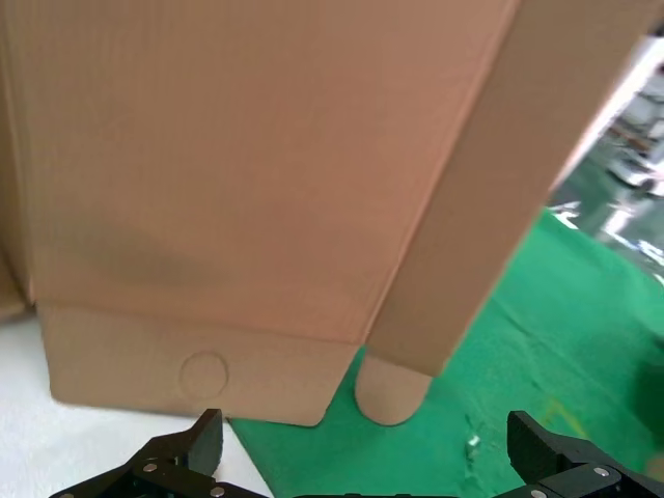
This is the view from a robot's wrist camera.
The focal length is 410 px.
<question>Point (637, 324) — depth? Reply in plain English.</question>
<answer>17.4 inches, roughly.</answer>
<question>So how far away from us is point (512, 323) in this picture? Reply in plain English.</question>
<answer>It's about 14.2 inches away.</answer>
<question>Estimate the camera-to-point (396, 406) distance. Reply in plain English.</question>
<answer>Somewhere near 9.5 inches.</answer>
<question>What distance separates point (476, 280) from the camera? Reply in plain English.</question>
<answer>It's 7.7 inches away.</answer>
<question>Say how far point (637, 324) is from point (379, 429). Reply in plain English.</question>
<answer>Close to 14.6 inches.</answer>
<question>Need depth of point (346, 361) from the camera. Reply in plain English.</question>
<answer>Its depth is about 8.8 inches.</answer>
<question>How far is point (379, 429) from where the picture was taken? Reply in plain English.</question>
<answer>Estimated at 9.3 inches.</answer>
